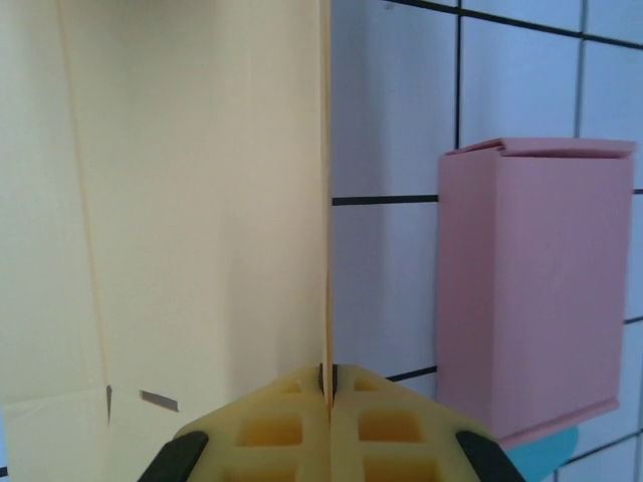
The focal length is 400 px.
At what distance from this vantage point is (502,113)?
0.759 ft

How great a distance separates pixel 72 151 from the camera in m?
0.15

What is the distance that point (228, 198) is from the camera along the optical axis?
0.15 metres

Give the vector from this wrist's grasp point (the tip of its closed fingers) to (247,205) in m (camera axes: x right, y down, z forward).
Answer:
(-0.030, -0.050, 0.059)

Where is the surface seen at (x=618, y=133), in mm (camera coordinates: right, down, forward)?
(207, -78, 274)

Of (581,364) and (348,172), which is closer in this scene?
(348,172)

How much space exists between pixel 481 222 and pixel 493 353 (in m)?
0.06

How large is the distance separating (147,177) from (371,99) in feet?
0.37

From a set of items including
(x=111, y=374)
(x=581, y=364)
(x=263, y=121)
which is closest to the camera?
(x=263, y=121)

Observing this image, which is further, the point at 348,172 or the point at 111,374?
the point at 348,172

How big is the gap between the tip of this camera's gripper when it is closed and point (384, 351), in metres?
0.13

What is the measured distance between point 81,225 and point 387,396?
5.66 inches

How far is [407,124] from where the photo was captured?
207mm

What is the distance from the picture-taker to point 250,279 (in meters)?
0.15

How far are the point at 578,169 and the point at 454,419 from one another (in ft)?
0.61

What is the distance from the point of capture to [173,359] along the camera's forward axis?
0.556 feet

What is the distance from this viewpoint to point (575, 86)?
0.829 feet

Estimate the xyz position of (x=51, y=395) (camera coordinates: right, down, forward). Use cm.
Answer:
(-10.8, 6.0, 15.8)

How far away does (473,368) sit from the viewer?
203 mm

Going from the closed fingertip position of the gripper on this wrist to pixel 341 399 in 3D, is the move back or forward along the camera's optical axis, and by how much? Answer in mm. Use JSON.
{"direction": "back", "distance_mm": 21}

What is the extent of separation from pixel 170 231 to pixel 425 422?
0.427ft

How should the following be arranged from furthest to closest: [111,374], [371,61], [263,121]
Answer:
1. [371,61]
2. [111,374]
3. [263,121]

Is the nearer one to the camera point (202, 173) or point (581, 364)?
point (202, 173)

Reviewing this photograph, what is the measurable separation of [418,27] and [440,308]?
0.15 m

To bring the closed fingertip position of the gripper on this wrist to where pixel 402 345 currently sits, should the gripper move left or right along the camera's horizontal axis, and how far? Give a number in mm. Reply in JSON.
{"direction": "right", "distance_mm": 43}

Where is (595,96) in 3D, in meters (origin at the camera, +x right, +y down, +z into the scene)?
(0.182, -0.099, 0.261)

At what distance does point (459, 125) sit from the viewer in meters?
0.22
